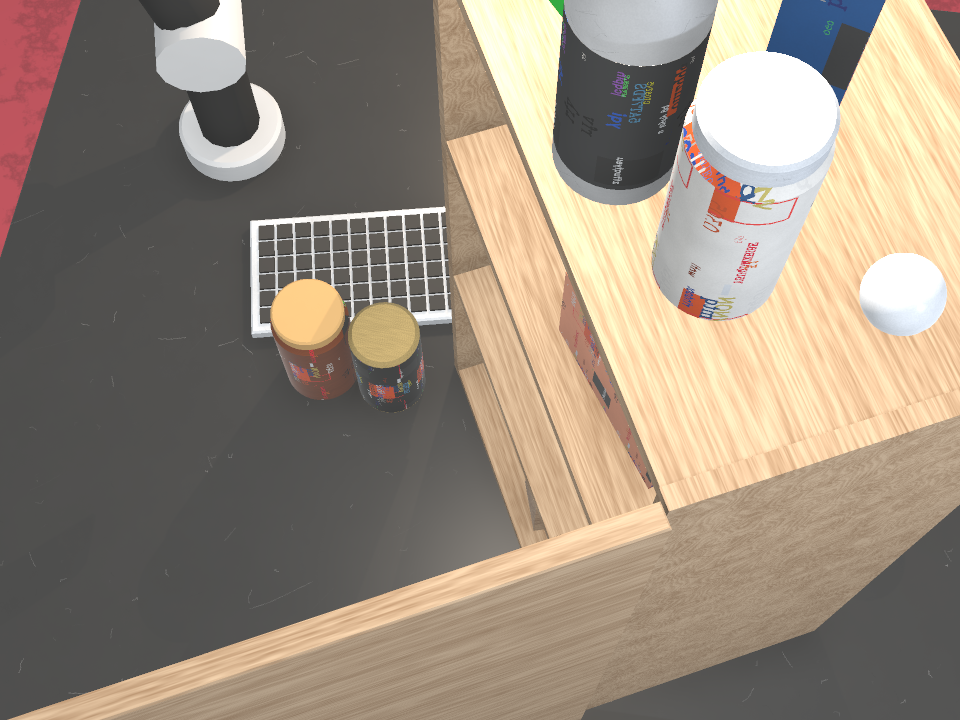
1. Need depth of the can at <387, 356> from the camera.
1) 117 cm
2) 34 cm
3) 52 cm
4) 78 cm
1
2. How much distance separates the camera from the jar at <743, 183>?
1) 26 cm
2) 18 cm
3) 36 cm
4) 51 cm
4
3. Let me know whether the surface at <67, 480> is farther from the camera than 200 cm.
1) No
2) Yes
1
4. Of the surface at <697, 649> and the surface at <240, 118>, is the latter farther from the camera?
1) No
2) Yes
2
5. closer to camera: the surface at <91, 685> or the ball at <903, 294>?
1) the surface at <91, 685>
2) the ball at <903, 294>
2
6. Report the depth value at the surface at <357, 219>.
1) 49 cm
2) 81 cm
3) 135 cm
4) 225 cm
3
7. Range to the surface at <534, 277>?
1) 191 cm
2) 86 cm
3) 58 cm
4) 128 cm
2
